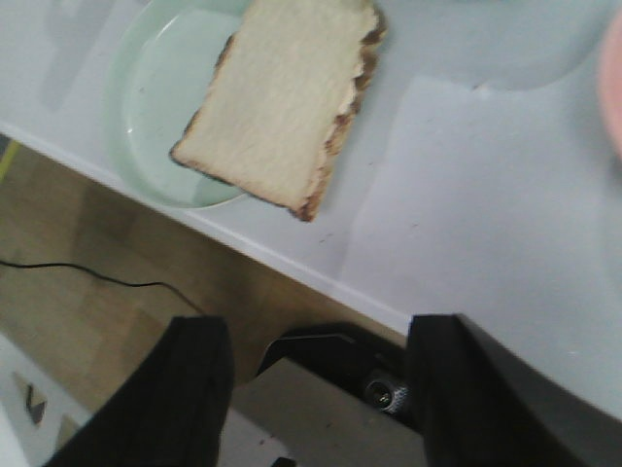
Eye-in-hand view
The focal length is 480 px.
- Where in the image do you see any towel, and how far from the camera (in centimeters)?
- Not visible
- From the camera, how far is point (79, 98)?
- 41.2 centimetres
- Between the plate at (155, 88) and point (423, 202), what's closest to the camera?
- Point (423, 202)
